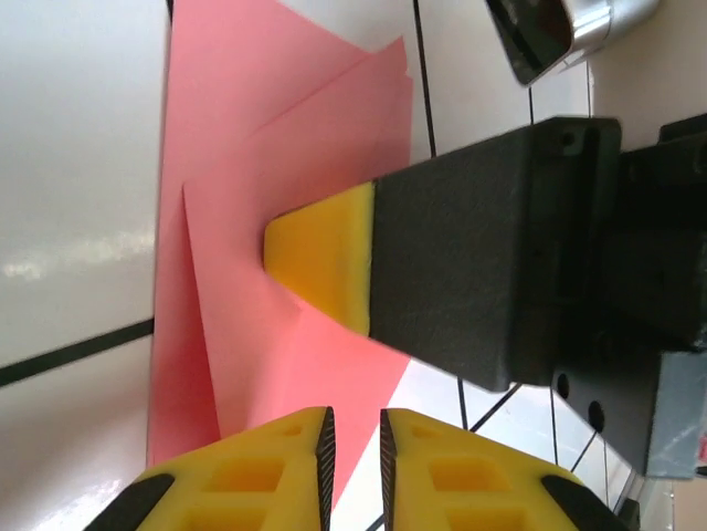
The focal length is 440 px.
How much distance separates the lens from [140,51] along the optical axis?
99mm

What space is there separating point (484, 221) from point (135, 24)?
0.293ft

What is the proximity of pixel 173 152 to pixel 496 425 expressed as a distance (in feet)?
0.663

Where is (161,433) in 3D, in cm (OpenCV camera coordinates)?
(-4.6, 4.0, 10.6)

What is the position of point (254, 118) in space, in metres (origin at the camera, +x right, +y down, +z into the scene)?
(-0.027, -0.041, 0.121)

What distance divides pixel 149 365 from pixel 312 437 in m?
0.050

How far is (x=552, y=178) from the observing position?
90 mm

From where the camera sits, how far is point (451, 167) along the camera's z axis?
3.59 inches

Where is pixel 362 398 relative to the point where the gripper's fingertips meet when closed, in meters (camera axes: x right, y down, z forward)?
(0.003, 0.012, 0.061)

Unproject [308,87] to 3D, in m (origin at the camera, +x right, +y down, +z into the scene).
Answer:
(-0.013, -0.055, 0.133)

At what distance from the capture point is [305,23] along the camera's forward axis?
131 millimetres

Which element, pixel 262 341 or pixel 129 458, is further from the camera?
pixel 262 341

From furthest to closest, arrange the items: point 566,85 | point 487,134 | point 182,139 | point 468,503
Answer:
point 566,85 > point 487,134 > point 182,139 > point 468,503

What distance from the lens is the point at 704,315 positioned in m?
0.068

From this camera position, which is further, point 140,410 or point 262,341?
point 262,341

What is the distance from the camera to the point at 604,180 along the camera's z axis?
0.092 m

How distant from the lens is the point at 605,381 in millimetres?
86

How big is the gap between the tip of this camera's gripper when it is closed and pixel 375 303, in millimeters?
27

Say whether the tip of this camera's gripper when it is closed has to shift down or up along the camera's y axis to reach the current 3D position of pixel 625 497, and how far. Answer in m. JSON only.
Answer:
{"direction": "down", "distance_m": 0.190}

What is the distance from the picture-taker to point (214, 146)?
11.3 cm

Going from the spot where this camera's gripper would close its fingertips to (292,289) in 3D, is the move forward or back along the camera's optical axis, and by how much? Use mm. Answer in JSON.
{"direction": "forward", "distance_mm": 21}

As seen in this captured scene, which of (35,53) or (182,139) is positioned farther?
(182,139)

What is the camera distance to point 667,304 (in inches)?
2.92

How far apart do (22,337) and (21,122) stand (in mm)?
42

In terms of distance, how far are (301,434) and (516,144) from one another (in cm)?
7.0

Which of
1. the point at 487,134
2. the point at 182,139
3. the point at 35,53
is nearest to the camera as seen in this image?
the point at 35,53

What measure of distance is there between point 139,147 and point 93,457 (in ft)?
0.230
